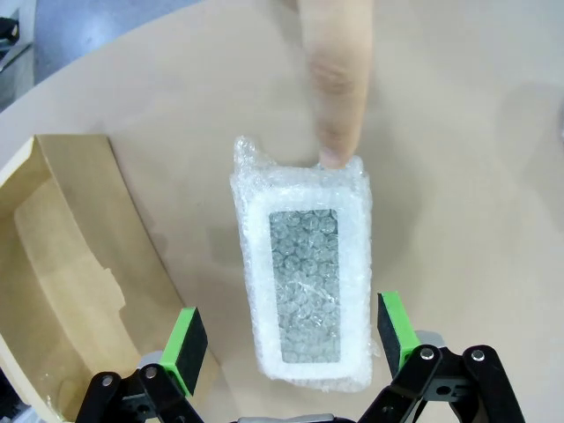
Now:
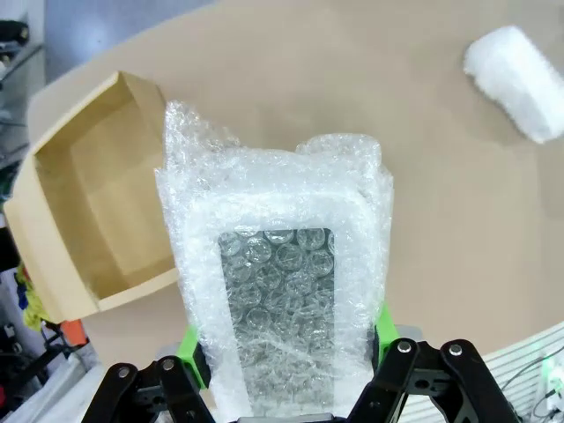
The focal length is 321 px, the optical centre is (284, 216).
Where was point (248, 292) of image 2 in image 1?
moved
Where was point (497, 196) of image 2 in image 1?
out of view
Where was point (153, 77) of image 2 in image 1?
[104, 124]
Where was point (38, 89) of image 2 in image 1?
[24, 91]
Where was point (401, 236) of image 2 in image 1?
hidden
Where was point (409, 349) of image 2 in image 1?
on the gripper
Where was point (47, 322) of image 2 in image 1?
hidden
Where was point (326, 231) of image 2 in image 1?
moved
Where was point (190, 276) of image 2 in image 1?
moved
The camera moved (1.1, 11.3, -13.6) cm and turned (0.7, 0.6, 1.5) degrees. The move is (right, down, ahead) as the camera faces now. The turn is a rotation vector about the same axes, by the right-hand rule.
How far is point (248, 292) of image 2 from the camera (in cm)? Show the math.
Same point in image 1: it moved, so can't triangulate
Depth ≈ 10.9 cm
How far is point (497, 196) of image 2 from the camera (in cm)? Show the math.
Same point in image 1: out of view, so can't triangulate
Depth ≈ 36.6 cm
